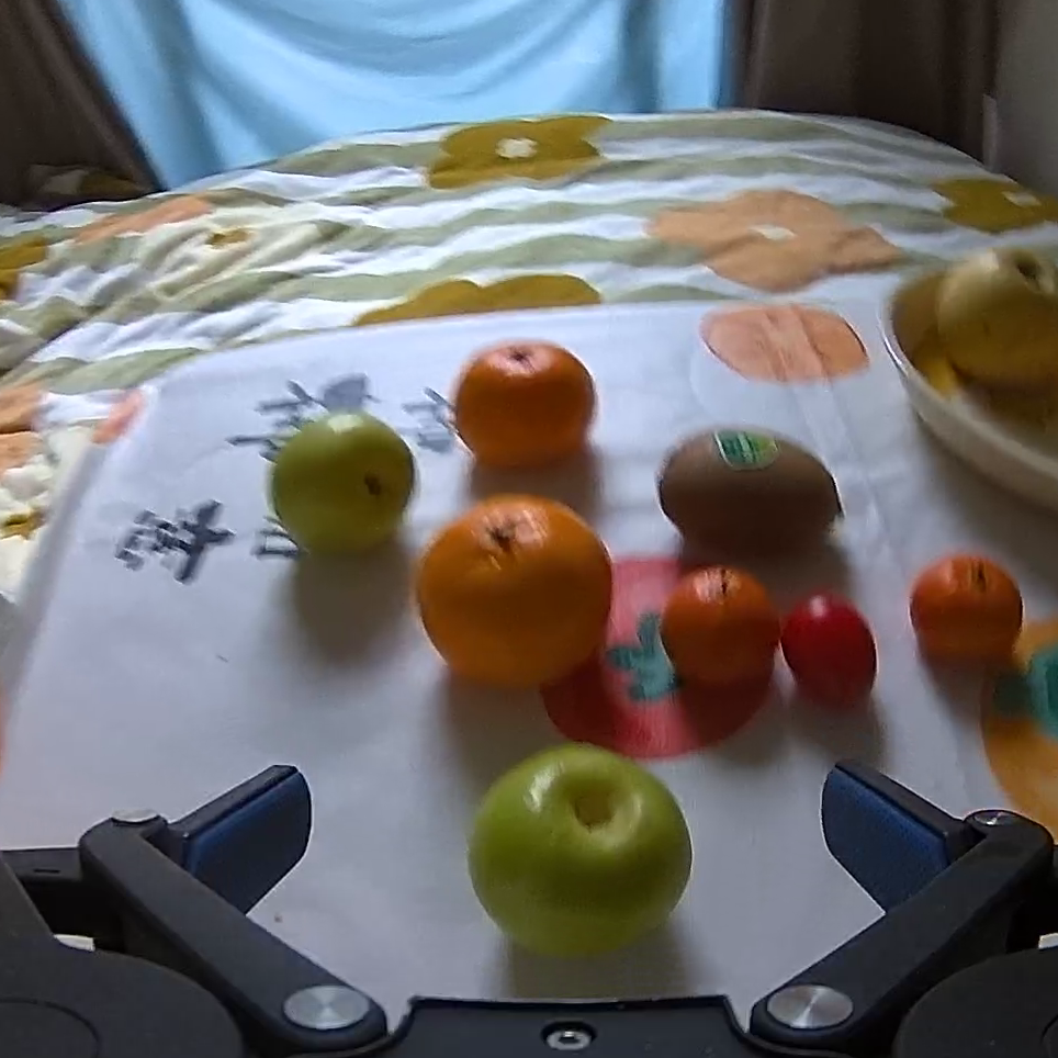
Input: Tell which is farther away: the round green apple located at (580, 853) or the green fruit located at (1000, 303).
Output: the green fruit
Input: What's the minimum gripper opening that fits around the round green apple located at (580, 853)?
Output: ~5.0 cm
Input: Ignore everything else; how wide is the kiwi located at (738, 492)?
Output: ~4.3 cm
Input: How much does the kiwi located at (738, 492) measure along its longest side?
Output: ~6.4 cm
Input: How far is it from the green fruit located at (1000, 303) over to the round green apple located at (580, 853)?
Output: ~29.9 cm
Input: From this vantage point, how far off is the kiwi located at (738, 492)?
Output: ~26.8 cm
